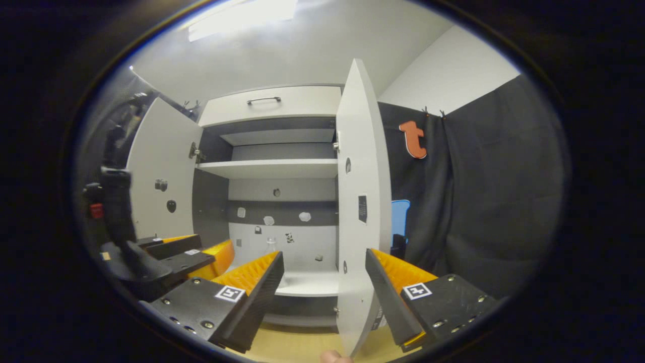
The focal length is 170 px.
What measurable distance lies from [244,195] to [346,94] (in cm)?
65.1

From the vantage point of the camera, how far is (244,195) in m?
0.708

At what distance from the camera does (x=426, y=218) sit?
2.702ft

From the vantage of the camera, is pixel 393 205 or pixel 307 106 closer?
pixel 307 106

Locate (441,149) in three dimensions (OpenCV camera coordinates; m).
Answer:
(0.783, -0.263, 0.850)

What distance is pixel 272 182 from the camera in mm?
733

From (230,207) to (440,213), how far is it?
47.59 inches

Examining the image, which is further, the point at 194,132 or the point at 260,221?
the point at 260,221

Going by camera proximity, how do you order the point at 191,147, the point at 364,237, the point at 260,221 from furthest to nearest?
the point at 260,221 > the point at 191,147 > the point at 364,237

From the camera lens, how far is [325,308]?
19.24 inches

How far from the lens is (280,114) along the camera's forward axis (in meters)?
0.440

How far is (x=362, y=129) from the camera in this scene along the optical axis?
0.224 metres

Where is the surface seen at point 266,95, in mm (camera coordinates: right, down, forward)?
(-194, -346, 453)

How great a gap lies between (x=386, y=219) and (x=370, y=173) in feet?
0.229

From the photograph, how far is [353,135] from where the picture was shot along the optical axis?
275 mm

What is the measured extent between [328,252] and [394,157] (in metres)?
0.673

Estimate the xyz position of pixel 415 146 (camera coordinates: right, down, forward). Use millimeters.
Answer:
(561, -263, 844)

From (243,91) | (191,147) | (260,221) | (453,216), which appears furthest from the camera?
(453,216)

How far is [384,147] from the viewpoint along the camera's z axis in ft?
0.603

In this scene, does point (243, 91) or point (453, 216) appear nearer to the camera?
point (243, 91)

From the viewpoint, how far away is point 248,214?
705 mm

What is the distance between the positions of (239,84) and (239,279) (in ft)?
6.476

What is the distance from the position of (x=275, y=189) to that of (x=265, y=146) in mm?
238
